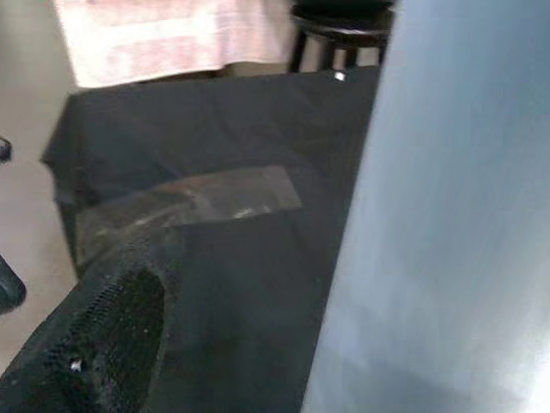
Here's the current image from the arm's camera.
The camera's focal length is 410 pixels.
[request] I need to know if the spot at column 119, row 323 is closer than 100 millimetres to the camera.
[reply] Yep.
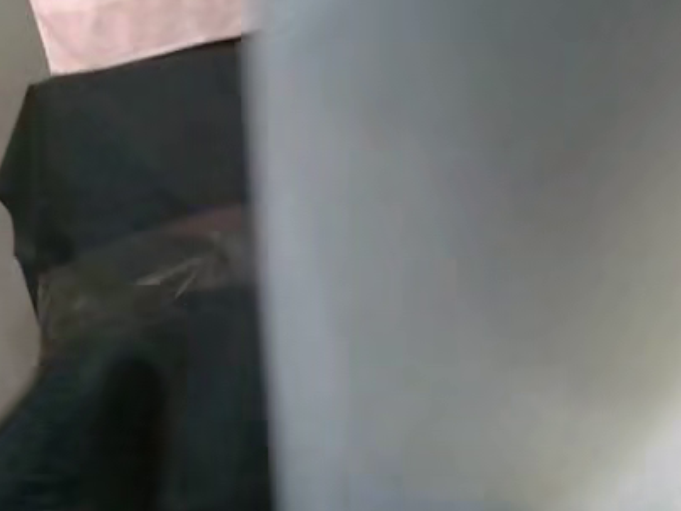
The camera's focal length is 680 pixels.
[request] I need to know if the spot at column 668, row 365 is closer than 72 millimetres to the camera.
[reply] Yep.
